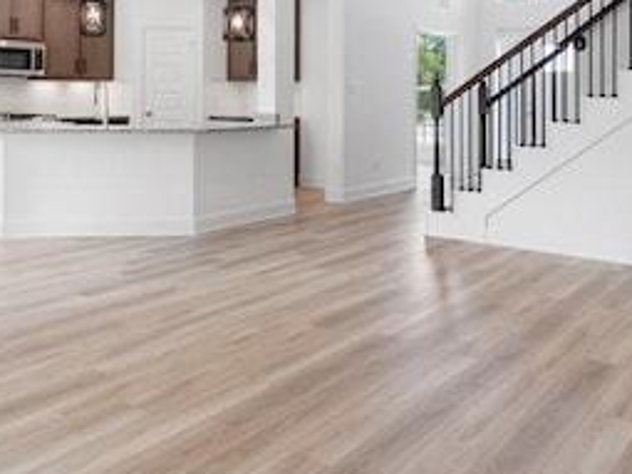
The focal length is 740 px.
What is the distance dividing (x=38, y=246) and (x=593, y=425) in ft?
14.0

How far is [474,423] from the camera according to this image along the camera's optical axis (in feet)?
9.45

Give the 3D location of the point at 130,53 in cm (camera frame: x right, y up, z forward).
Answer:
(-246, 242, 930)

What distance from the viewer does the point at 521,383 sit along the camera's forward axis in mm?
3261

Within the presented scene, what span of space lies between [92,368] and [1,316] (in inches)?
39.9

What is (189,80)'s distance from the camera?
31.1 feet

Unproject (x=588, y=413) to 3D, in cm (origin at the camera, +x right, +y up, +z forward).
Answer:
(101, -64, 300)

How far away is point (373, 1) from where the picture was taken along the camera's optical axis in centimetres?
864

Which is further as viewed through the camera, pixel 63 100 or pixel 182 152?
pixel 63 100

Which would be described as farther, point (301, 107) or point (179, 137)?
point (301, 107)

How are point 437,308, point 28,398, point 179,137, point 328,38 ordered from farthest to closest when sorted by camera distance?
point 328,38
point 179,137
point 437,308
point 28,398

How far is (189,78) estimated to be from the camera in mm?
9467

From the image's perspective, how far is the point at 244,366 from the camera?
337 cm

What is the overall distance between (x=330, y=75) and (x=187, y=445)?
6.23 metres

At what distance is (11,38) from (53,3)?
28.9 inches

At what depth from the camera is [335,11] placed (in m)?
8.14

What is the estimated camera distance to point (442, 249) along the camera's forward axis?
19.5 feet

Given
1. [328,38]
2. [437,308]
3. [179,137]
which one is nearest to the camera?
[437,308]

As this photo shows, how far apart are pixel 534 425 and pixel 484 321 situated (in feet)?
4.10

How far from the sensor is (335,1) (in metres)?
8.13

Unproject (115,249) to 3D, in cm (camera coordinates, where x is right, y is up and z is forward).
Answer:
(-156, -7, 566)

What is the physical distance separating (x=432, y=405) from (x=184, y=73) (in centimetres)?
736

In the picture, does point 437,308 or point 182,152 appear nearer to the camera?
point 437,308
